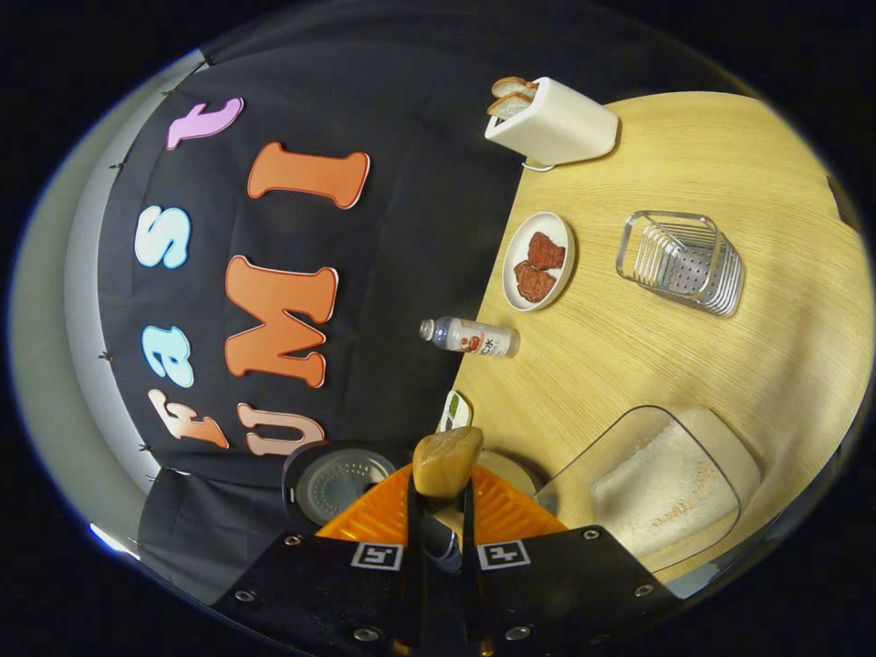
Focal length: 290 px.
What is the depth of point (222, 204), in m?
0.514
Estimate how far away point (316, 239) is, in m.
0.622
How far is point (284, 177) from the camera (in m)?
0.533
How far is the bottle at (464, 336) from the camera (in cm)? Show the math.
Physical size ~ 18.7 cm
Opposite edges: (419, 328), (516, 345)
Apparent size = sqrt((516 - 419)**2 + (345 - 328)**2) = 98 px
Distance = focal length * physical size / apparent size = 290 * 18.7 / 98 = 55.3 cm
